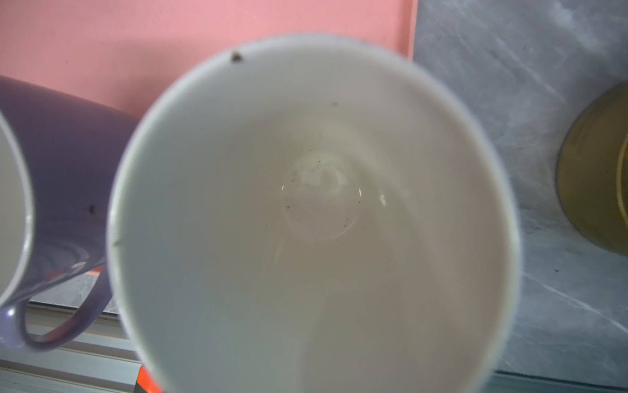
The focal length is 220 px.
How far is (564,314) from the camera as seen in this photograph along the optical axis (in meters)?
0.14

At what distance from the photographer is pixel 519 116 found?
5.13 inches

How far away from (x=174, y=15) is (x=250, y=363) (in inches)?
7.54

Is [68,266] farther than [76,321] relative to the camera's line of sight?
No

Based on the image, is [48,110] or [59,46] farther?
[59,46]

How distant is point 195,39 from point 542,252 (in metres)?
0.26

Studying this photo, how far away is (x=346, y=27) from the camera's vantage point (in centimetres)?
13.4

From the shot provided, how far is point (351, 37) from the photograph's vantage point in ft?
0.44

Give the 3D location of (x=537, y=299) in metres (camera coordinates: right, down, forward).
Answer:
(0.146, 0.064, 0.138)

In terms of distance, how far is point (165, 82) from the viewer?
153 millimetres

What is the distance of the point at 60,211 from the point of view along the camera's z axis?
0.08 metres

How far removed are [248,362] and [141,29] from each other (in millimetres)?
199

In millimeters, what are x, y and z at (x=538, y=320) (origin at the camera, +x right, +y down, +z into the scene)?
(147, 77, 140)

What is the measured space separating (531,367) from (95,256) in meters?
0.26

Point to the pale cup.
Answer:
[316, 204]

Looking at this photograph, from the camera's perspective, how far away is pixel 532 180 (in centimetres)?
13.3

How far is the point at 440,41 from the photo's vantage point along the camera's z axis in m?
0.13

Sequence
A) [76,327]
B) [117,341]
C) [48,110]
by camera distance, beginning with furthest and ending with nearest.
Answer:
[117,341] → [76,327] → [48,110]
